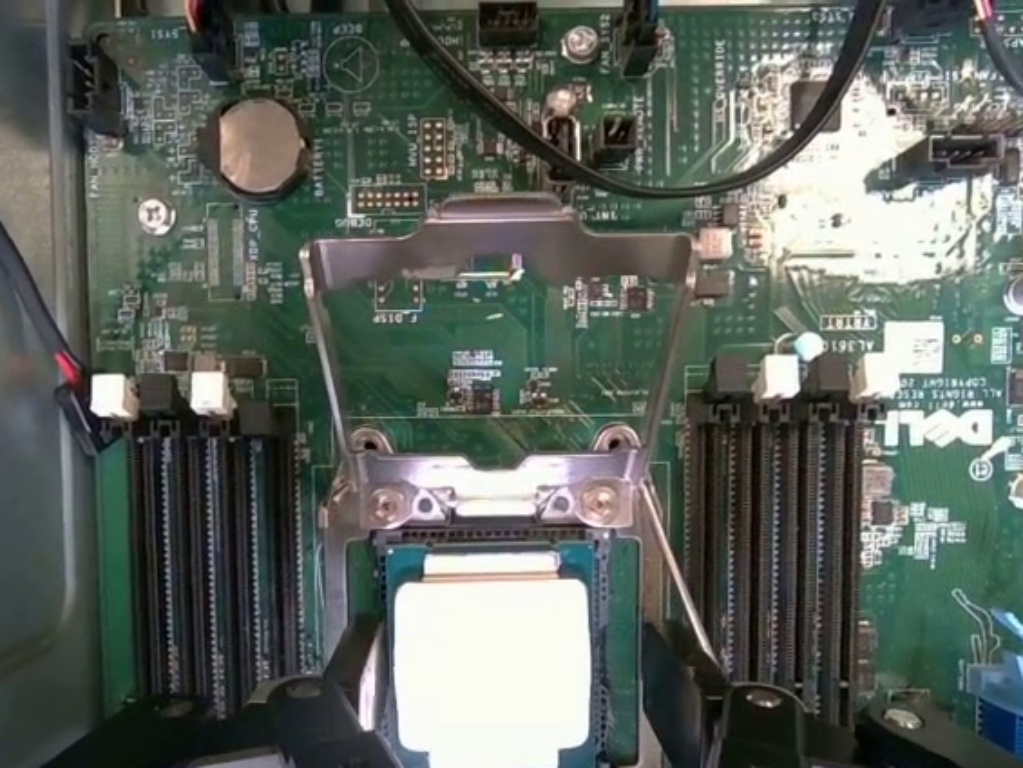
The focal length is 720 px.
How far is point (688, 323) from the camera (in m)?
0.160
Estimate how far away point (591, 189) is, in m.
0.159
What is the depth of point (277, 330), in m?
0.162
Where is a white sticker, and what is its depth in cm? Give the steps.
Location: (915, 343)
Opposite edges: (884, 347), (944, 347)
Size in pixels = 944 − 884 = 60 px
Physical size ≈ 1.4 cm
Distance from the camera = focal length × physical size ÷ size in pixels = 720 × 1.4 ÷ 60 = 16.8 cm
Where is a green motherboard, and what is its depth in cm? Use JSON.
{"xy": [862, 252], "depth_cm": 15.9}
